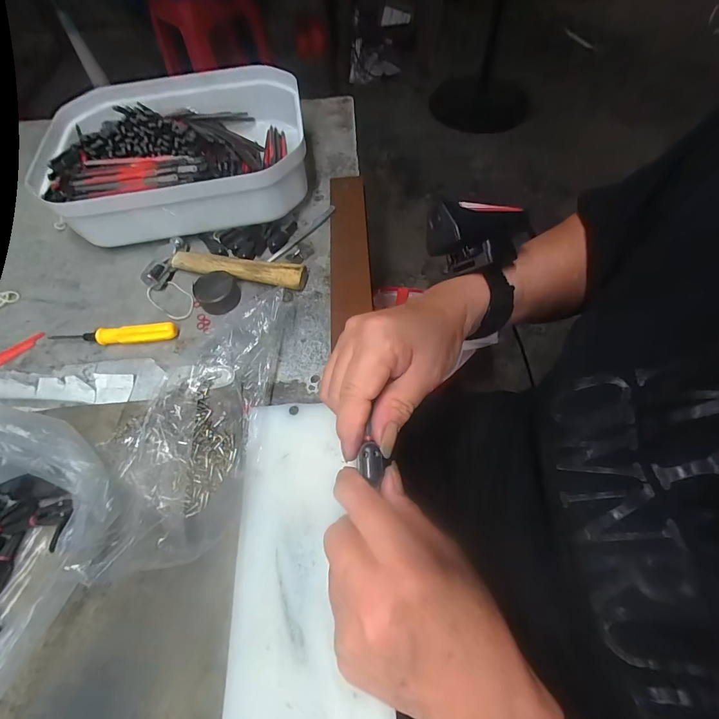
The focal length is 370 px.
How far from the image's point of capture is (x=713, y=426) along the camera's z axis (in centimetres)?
14.7

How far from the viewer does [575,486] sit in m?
0.191

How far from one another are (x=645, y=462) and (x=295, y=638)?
0.690ft

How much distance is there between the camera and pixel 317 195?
1.437ft

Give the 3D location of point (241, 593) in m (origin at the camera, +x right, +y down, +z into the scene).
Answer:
(-0.074, 0.145, 0.233)

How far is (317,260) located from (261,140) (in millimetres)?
251

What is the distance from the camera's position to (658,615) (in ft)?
0.500

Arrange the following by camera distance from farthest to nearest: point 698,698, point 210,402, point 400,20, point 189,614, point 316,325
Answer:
point 400,20
point 316,325
point 210,402
point 189,614
point 698,698

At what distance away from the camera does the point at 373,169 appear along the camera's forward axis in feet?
5.053

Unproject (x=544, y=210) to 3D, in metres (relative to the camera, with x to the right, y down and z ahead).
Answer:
(0.760, -0.614, 1.543)

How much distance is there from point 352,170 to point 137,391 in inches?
13.63

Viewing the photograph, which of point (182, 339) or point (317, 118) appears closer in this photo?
point (182, 339)

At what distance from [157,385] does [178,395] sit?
3.0 cm

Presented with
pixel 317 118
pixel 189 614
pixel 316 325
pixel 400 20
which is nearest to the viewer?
pixel 189 614

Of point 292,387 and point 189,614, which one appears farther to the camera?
point 292,387

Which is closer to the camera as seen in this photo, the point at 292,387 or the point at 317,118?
the point at 292,387

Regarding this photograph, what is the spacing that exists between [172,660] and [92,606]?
0.065 metres

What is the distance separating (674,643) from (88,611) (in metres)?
0.313

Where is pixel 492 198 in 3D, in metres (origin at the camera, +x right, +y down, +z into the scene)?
(0.574, -0.696, 1.616)

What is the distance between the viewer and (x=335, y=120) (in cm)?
52.0

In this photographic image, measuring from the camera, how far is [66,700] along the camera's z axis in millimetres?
220

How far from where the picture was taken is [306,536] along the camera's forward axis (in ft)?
0.814

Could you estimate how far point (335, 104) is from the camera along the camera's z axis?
537 millimetres
